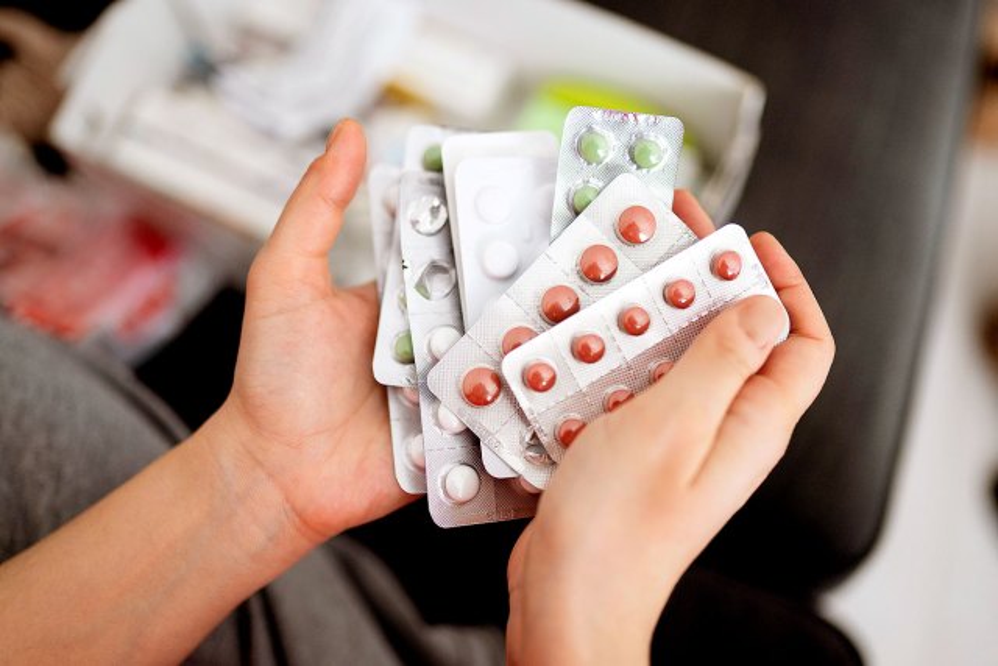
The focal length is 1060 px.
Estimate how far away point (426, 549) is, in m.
0.387
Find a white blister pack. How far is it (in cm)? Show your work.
Pixel: (429, 347)
Opposite edges: (410, 172), (473, 521)
Apparent size = sqrt((473 - 410)^2 + (521 - 172)^2) = 355 px
Real size: about 10.5 cm
Depth = focal length * real size / apparent size = 1060 * 10.5 / 355 = 31.4 cm
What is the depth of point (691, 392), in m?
0.246
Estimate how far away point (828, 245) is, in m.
0.430
